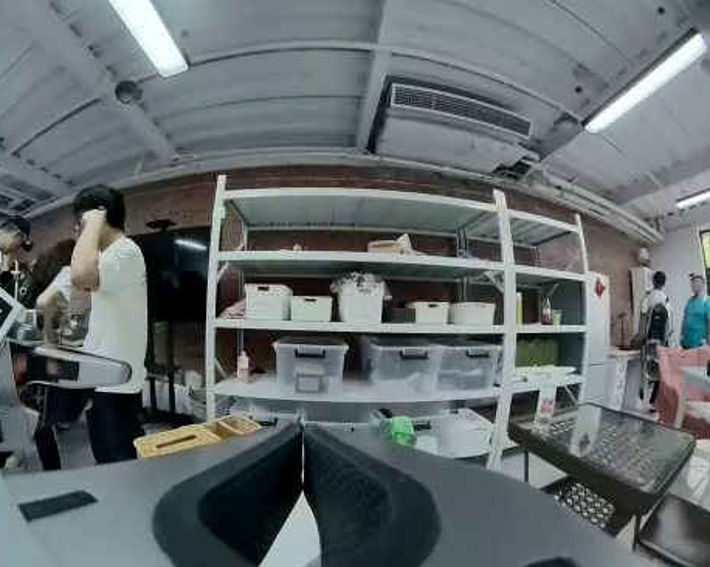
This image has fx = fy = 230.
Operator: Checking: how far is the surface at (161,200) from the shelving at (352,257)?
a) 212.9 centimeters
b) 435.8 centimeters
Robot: a
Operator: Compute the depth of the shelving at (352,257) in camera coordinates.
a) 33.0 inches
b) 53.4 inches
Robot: b
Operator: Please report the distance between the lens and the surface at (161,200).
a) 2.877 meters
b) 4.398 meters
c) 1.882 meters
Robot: c
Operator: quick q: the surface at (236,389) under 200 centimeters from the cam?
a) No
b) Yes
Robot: b
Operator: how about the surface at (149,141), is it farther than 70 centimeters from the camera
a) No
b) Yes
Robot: b
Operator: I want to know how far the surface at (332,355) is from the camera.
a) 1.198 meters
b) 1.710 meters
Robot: a
